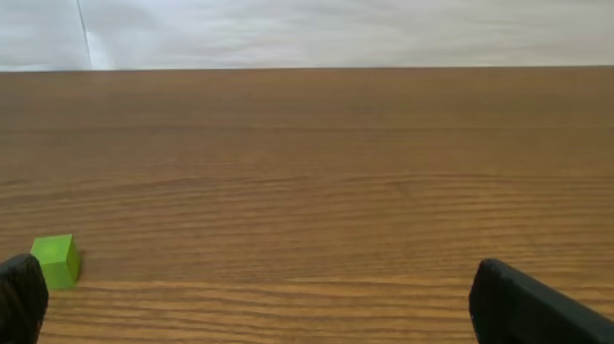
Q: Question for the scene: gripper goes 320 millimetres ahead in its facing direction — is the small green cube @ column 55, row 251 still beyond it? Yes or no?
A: no
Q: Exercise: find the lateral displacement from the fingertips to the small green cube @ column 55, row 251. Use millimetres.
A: 150 to the left
